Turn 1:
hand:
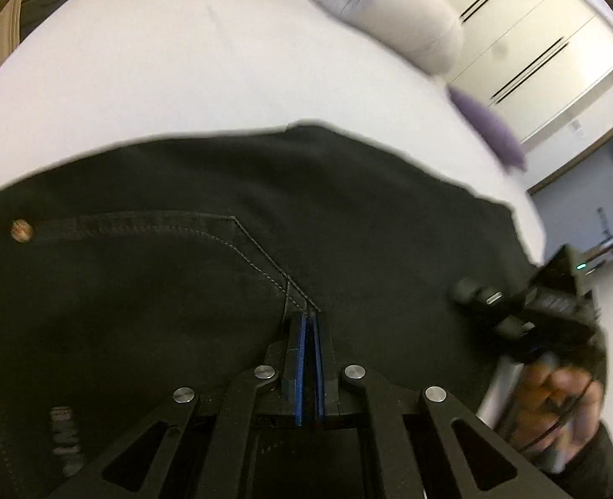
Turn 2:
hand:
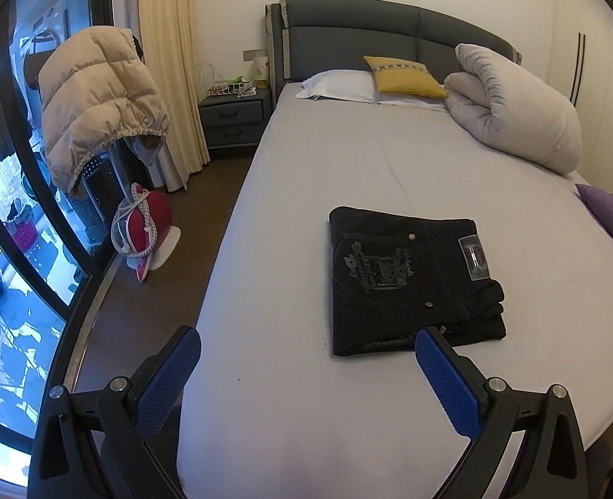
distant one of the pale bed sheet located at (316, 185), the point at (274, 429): The pale bed sheet located at (316, 185).
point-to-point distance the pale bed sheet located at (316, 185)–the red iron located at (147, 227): 94.7 centimeters.
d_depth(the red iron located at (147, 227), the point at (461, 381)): 98.5 centimeters.
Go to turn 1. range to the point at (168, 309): 9.2 centimeters.
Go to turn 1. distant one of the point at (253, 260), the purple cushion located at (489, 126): The purple cushion located at (489, 126).
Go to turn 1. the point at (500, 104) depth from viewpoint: 173.5 centimeters.
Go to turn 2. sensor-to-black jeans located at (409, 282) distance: 28.7 centimeters.
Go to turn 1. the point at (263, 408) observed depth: 6.3 centimeters.
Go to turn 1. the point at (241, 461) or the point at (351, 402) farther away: The point at (351, 402).
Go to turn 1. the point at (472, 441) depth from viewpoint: 4.5 centimeters.
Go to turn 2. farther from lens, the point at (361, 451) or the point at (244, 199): The point at (244, 199).
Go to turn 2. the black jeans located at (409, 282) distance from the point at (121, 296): 128.0 centimeters.
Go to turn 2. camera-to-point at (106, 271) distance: 112.1 centimeters.
